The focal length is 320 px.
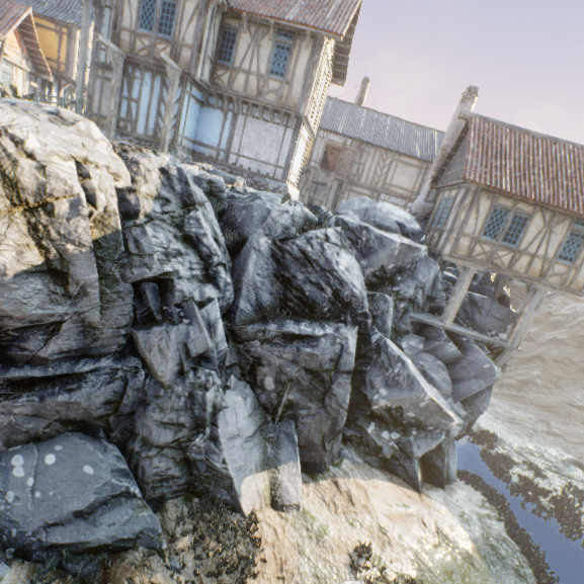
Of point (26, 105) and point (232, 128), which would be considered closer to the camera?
point (26, 105)

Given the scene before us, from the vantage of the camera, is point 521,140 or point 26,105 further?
point 521,140

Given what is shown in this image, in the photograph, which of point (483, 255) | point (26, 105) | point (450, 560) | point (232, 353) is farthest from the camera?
point (483, 255)

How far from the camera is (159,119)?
14776 millimetres

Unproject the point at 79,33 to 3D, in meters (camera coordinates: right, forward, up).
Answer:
(-14.48, 22.90, 17.59)

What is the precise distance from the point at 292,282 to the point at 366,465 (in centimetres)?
745

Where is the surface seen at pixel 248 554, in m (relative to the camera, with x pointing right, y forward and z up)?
(-0.98, 7.20, -5.93)

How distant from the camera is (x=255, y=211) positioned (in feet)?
32.7

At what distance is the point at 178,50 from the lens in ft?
45.4

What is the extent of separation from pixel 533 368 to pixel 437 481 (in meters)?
20.7

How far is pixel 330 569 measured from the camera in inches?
306

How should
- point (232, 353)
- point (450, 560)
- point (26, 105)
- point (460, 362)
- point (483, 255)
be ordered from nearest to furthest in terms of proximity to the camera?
point (26, 105) < point (232, 353) < point (450, 560) < point (483, 255) < point (460, 362)

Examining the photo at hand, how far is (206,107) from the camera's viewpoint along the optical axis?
15806mm

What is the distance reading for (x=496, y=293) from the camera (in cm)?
1724

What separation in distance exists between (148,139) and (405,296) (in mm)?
13491

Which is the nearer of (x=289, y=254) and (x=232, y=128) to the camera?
(x=289, y=254)

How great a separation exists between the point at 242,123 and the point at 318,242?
8.66m

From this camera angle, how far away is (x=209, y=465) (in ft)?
25.8

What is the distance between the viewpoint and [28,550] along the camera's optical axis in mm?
6096

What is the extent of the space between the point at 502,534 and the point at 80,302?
1593 cm

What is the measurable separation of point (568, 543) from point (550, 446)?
7756 millimetres

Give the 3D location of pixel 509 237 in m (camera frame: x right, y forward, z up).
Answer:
(9.12, 13.40, 2.28)

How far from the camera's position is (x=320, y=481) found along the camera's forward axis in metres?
9.93
